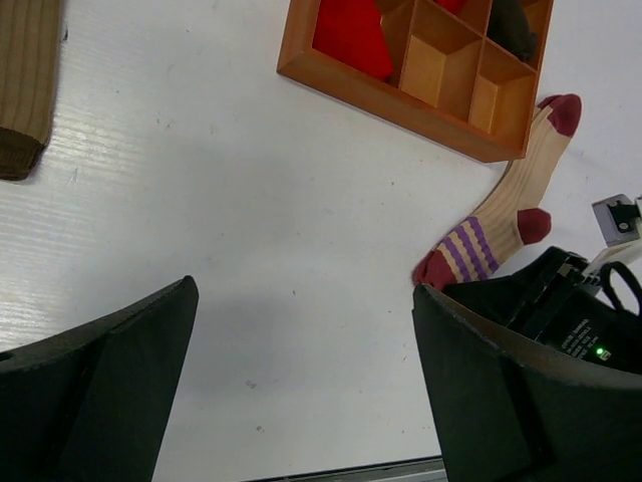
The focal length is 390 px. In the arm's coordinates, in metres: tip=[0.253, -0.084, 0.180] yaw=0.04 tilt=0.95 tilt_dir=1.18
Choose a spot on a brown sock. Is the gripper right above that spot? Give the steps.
Brown sock: pixel (30, 22)
Where the gripper would land: (197, 256)
Gap right in the picture ≈ -0.101 m
Gap up in the picture ≈ 0.146 m
Picture right, in the arm's axes = (cos(yaw), sin(yaw)) = (cos(0.04), sin(0.04)) = (0.999, 0.040)
Picture up, in the arm's axes = (-sin(yaw), cos(yaw)) = (-0.040, 0.999)
Move = gap right × picture right + gap up × picture up = -0.101 × (0.999, 0.040) + 0.146 × (-0.040, 0.999) = (-0.107, 0.142) m
Target = tip + move = (0.253, -0.084) + (-0.107, 0.142) = (0.146, 0.058) m
Distance to move = √((-0.107)² + 0.142²) = 0.178 m
Lined up (within 0.02 m)? 0.178 ≥ 0.02, so no
